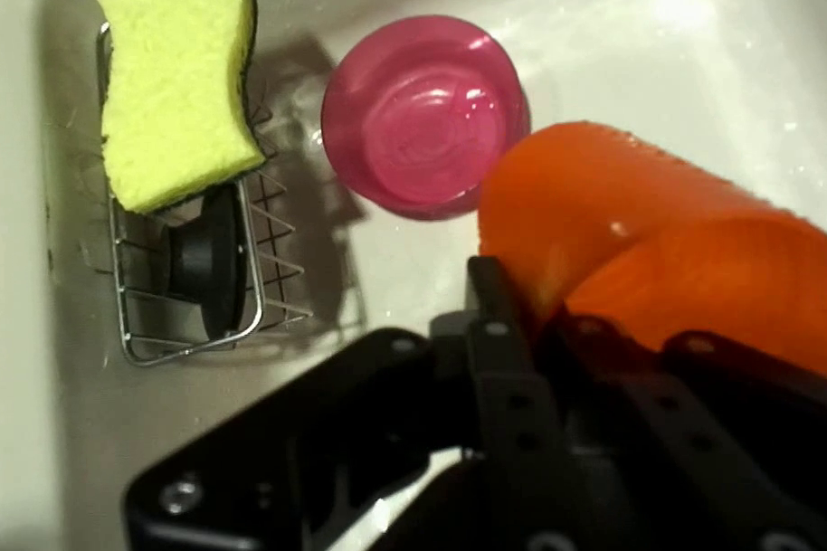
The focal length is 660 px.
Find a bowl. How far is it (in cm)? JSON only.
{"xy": [428, 117], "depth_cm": 43.0}
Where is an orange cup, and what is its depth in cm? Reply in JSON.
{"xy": [612, 194], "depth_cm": 14.7}
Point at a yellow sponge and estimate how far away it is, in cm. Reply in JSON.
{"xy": [176, 77], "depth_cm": 29.5}
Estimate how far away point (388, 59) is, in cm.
42.6
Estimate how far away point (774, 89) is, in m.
0.371
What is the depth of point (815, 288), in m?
0.157
